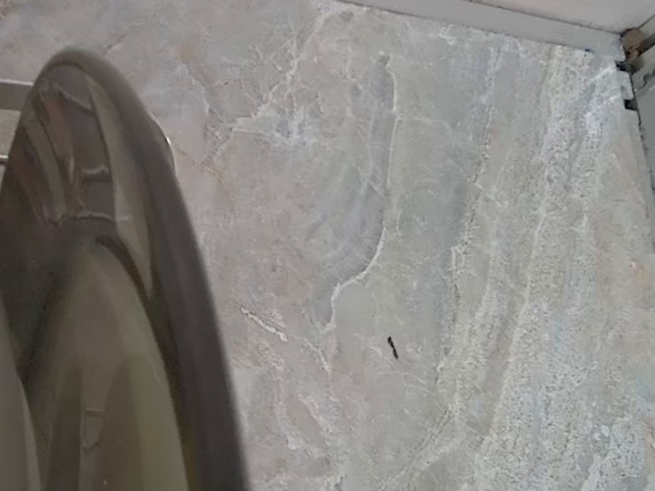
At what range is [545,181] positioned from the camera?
45.5cm

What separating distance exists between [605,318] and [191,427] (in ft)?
1.331

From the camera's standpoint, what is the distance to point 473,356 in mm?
387

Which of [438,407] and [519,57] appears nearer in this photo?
[438,407]

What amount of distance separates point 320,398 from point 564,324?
0.167 meters

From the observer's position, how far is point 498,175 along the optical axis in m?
0.439

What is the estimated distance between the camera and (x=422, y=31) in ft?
1.470

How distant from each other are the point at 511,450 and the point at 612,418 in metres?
0.076

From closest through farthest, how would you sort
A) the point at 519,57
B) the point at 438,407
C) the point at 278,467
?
the point at 278,467 < the point at 438,407 < the point at 519,57

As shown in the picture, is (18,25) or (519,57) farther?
(519,57)

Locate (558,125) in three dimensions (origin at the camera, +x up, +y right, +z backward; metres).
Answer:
(0.069, 0.143, -0.476)

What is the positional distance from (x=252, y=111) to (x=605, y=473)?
273 mm

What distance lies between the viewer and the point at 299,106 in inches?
15.22

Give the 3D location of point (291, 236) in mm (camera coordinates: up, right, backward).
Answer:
(2, -23, -358)

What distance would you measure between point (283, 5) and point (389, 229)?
0.451ft

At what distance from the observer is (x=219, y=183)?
0.348 metres

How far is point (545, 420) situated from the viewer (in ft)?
1.299

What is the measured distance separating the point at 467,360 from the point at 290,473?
0.398ft

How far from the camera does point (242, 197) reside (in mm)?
352

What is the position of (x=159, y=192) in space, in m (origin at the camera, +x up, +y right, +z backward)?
(0.007, -0.024, -0.093)

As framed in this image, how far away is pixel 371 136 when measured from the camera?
40.3 cm

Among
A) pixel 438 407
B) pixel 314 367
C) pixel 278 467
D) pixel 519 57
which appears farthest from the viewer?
pixel 519 57
